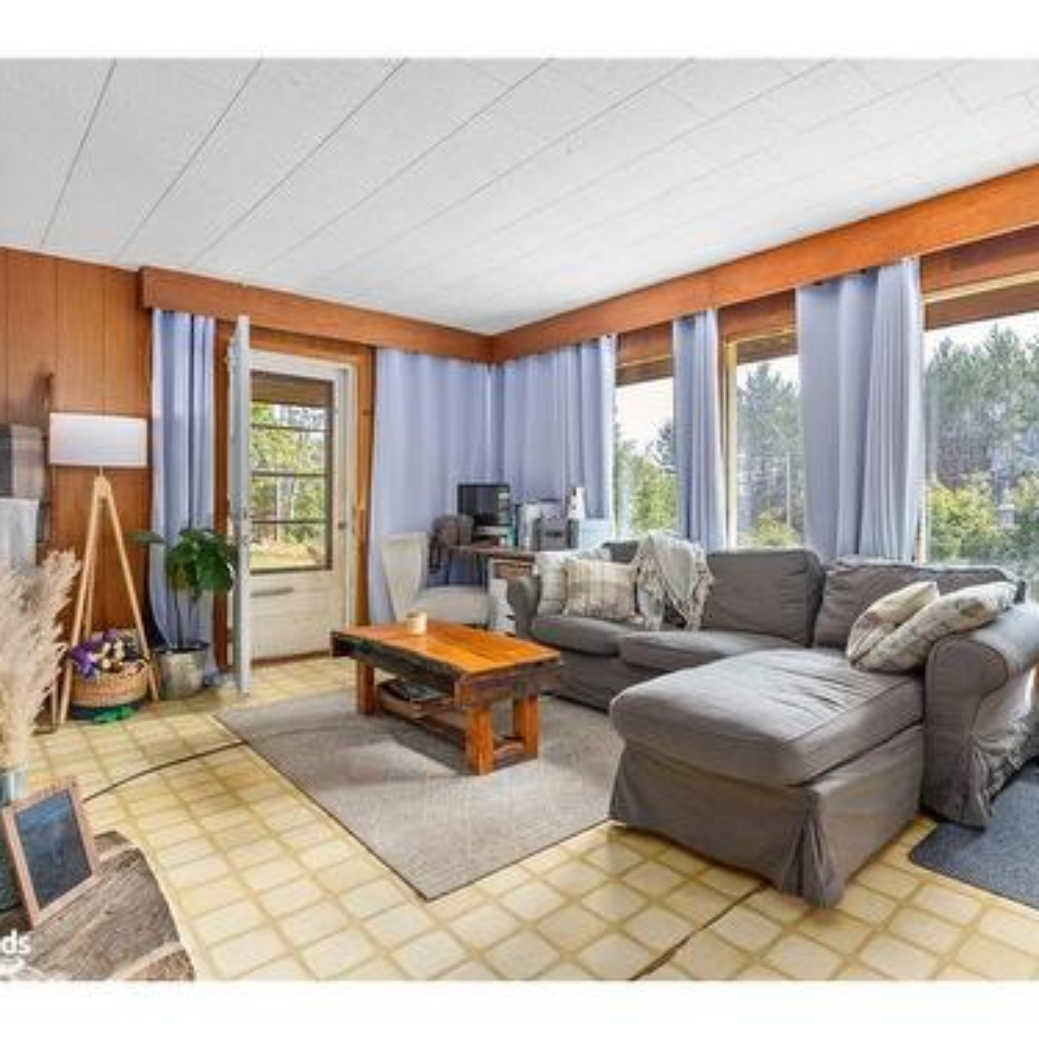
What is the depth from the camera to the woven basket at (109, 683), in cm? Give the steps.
Edges: (70, 692), (149, 681)
Actual span across the line of sight ≈ 38.5 cm
Span in pixels = sqrt((149 - 70)^2 + (692 - 681)^2) = 80 px
Focal length ≈ 680 px
Distance = focal length * actual span / span in pixels = 680 * 38.5 / 80 = 327.2 cm
